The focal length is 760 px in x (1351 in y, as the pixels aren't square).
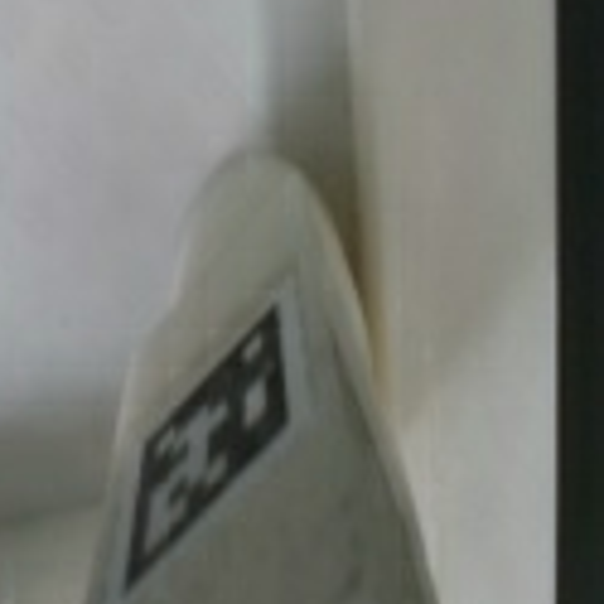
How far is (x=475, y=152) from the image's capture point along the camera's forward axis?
0.383 feet

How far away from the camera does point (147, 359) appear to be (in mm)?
115

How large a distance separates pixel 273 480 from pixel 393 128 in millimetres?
50

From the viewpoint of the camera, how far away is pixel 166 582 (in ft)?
0.251

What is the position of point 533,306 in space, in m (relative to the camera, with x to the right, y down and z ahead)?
(0.036, 0.000, 0.122)

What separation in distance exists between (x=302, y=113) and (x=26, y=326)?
0.185 feet

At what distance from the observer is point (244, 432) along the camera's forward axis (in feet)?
0.276

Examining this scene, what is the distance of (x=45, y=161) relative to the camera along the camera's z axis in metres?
0.136

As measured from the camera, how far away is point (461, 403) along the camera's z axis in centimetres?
12.4

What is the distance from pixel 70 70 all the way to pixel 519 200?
0.077 metres

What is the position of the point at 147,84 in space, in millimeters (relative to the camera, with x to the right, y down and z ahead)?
(-28, -22, 135)

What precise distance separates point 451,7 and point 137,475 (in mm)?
59

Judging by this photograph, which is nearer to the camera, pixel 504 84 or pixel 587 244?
pixel 504 84

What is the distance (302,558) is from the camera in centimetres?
6.5

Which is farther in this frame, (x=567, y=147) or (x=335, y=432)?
(x=567, y=147)

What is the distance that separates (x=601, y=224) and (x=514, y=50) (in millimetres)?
46

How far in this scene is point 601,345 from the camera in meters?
0.155

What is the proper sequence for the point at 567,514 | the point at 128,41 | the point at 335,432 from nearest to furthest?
the point at 335,432
the point at 128,41
the point at 567,514

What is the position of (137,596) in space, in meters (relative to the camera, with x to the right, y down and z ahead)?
(-0.017, 0.017, 0.078)

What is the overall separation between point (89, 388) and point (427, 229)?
67 millimetres

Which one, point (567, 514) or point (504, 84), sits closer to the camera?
point (504, 84)

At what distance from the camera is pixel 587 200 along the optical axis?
14.9 cm

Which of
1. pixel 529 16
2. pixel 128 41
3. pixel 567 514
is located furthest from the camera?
pixel 567 514
